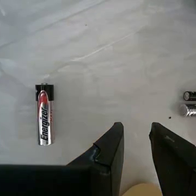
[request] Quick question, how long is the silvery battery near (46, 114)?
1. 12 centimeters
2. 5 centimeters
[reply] 2
